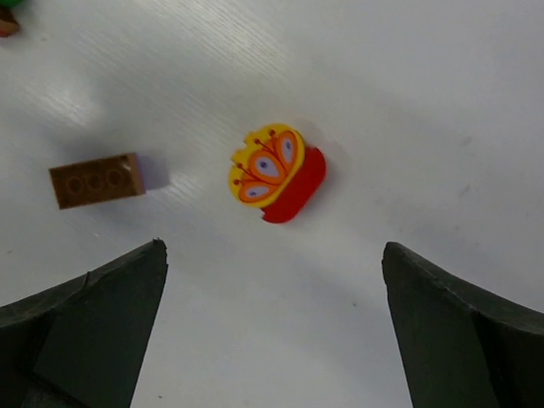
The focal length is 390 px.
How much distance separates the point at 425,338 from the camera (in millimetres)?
101

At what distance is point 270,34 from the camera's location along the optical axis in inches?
11.32

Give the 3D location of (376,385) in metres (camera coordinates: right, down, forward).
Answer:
(0.088, 0.153, 0.327)

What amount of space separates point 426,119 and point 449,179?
1.91 inches

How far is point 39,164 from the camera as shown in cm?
32.7

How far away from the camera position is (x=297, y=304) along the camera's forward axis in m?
0.32

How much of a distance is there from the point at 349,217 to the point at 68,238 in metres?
0.23

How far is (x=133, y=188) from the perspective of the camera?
0.952 ft

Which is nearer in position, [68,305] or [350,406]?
[68,305]

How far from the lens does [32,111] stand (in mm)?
320

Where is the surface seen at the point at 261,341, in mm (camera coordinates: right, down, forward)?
(-9, 116, 332)

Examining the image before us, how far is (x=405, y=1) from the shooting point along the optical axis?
0.27 metres

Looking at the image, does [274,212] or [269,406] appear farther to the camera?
[269,406]

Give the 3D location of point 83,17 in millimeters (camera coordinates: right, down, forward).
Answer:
(-144, -143, 302)

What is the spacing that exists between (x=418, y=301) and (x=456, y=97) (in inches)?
8.79

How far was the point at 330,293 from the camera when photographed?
317 millimetres

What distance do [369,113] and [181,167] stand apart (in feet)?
0.49

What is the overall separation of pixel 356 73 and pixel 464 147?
0.10 meters

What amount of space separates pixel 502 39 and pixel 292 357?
0.29 m

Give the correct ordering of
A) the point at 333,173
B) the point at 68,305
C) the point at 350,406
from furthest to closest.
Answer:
the point at 350,406 → the point at 333,173 → the point at 68,305

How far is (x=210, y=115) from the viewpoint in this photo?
0.30m

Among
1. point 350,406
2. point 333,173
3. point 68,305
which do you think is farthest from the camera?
point 350,406
